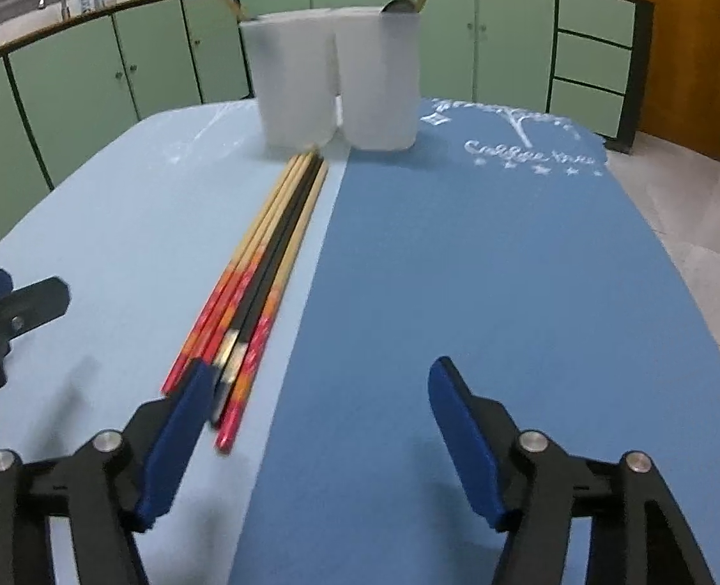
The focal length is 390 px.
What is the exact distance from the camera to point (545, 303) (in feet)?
0.634

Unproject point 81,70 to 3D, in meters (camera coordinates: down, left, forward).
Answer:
(-0.839, 1.046, 1.029)

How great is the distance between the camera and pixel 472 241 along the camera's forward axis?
0.231m

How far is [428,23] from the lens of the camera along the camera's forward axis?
1.486 m

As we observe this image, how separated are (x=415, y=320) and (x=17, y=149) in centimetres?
151.8

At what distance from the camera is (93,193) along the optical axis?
0.306 meters

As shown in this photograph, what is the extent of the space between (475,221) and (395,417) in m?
0.148

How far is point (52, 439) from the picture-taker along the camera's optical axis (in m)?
0.133

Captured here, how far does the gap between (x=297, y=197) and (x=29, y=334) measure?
20.8 centimetres

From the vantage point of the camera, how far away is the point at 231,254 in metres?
0.229

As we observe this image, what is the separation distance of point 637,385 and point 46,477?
22.4 centimetres

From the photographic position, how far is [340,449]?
0.142 meters

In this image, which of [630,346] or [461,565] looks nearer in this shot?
[461,565]

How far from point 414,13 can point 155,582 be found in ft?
1.201

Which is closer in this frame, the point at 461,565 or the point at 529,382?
the point at 461,565

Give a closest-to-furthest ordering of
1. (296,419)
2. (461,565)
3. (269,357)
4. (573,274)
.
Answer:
(461,565) < (296,419) < (269,357) < (573,274)

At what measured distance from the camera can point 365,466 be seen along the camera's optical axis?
0.449 feet

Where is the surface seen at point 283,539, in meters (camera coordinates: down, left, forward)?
(0.087, 0.024, 0.116)

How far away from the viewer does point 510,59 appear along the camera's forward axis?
1.462 m

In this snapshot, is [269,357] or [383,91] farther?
[383,91]

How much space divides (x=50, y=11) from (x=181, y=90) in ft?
2.941

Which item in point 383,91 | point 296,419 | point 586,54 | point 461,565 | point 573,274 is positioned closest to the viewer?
point 461,565

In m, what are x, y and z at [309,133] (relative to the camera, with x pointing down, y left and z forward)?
(-0.141, 0.043, 0.326)
